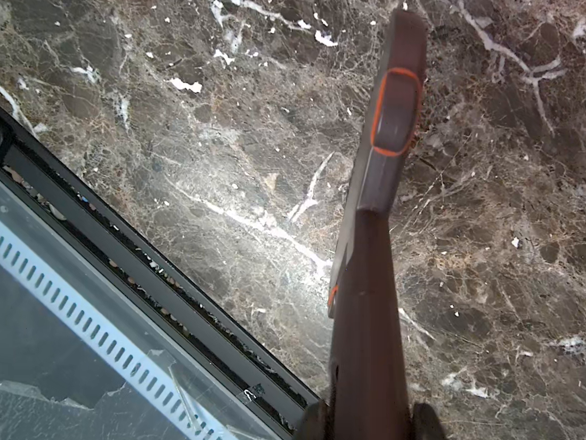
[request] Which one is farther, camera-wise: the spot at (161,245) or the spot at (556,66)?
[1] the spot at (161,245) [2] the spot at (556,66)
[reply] [1] the spot at (161,245)
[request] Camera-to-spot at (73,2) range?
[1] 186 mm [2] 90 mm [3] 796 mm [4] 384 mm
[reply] [4] 384 mm
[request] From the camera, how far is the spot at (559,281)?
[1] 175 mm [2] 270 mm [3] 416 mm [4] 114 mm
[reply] [2] 270 mm
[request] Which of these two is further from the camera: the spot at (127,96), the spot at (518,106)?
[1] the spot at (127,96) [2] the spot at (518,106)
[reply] [1] the spot at (127,96)
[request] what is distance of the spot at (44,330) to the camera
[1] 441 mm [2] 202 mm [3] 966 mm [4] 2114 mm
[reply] [1] 441 mm
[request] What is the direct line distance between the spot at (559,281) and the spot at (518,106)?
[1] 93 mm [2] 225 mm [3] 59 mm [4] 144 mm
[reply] [4] 144 mm
